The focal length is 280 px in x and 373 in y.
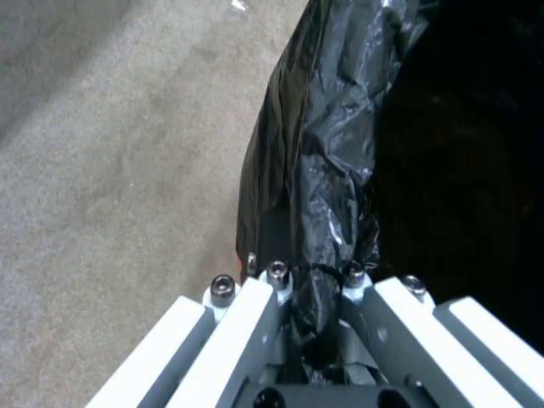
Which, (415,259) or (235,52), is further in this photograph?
(235,52)

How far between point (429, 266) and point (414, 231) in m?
0.028

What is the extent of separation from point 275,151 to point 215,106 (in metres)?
0.427

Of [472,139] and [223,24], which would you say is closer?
[472,139]

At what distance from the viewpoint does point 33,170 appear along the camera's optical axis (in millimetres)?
396

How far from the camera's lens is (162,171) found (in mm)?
464

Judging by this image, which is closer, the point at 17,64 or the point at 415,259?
the point at 415,259

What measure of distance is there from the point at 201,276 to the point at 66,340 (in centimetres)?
18.5

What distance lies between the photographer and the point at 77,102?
0.442 m

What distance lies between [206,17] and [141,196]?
325 mm

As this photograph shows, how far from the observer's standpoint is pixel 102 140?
44.1cm

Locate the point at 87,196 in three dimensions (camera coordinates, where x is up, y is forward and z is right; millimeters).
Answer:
(7, 412, -276)

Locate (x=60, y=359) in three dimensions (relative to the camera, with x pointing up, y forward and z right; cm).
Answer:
(-15.2, 35.3, -27.1)

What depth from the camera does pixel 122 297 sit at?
1.296 ft

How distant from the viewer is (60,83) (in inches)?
17.31

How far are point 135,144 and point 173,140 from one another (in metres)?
0.061

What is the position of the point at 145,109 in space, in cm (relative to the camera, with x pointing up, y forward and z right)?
(12.2, 48.0, -21.9)

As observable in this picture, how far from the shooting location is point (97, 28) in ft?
1.593

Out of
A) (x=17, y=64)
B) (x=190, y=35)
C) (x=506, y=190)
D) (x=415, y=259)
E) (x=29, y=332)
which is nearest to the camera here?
(x=506, y=190)

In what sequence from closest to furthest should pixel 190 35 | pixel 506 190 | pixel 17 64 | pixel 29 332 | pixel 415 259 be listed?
pixel 506 190, pixel 415 259, pixel 29 332, pixel 17 64, pixel 190 35

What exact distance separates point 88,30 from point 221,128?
0.855 ft

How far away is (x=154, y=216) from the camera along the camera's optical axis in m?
0.441

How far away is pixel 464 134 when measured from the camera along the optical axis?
0.223 meters
